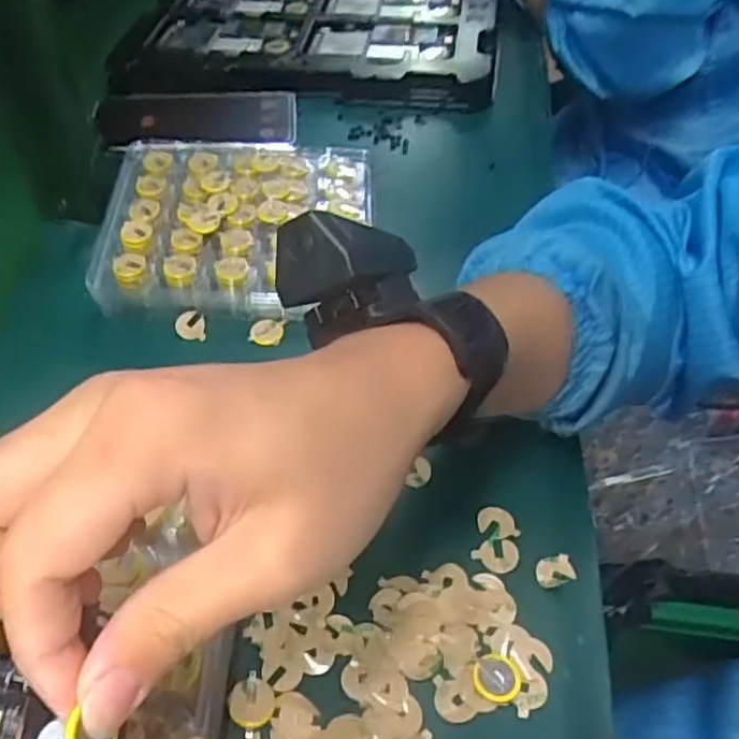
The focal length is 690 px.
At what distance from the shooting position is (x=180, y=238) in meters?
0.43

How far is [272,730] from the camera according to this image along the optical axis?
0.27 m

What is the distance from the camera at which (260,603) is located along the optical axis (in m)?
0.18

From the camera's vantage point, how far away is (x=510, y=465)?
14.09 inches

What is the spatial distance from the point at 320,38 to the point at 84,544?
59.1 cm

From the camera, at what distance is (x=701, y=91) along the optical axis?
0.67 metres

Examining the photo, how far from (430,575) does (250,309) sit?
0.20 meters

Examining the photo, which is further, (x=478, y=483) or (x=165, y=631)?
(x=478, y=483)

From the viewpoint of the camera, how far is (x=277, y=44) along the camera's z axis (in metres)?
0.63

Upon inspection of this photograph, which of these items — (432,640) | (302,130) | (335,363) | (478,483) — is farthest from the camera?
(302,130)

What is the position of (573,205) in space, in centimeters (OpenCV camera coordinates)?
(10.2, -8.2, 37.8)

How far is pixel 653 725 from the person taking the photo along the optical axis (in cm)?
43.6

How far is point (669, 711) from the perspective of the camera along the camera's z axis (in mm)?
441

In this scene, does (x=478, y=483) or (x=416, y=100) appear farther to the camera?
(x=416, y=100)

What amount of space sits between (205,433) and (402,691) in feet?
0.58

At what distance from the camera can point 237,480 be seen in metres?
0.17

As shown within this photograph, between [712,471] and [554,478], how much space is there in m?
0.27

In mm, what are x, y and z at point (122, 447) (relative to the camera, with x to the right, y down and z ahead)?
(-59, 19, 160)

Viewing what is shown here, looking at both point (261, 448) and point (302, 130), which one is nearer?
point (261, 448)

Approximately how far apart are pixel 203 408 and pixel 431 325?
4.04 inches

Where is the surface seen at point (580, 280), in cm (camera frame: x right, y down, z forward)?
(9.2, -3.8, 32.4)

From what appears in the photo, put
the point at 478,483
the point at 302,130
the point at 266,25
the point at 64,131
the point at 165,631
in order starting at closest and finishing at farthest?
the point at 165,631, the point at 478,483, the point at 64,131, the point at 302,130, the point at 266,25
